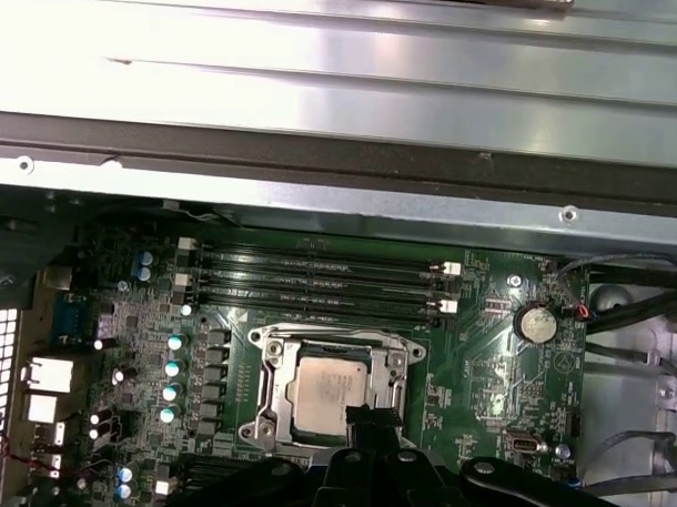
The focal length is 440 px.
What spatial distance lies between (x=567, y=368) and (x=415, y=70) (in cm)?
20.4

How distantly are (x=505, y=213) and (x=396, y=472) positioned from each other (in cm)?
6.7

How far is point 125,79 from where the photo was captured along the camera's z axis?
28.8 cm

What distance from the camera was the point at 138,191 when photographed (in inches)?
4.40

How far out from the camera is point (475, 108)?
277mm

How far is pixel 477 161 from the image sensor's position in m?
0.11

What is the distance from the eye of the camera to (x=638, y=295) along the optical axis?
263mm

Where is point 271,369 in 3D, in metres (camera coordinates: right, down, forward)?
(-0.038, 0.067, 0.251)

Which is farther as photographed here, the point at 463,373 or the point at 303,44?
the point at 303,44

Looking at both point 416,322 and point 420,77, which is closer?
point 416,322

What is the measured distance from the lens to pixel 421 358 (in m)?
0.25

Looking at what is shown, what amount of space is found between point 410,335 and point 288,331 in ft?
0.23

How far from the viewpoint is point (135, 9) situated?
0.29 meters

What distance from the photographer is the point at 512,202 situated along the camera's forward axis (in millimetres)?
107

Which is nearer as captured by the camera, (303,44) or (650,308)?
(650,308)

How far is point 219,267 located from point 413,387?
132 mm

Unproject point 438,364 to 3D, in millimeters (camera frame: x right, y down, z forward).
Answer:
(58, 64, 252)

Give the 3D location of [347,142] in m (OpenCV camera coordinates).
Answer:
(0.002, -0.027, 0.109)

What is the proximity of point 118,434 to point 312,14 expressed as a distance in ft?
0.93

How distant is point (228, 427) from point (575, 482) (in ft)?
0.63

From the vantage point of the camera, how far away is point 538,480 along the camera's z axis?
9.9cm
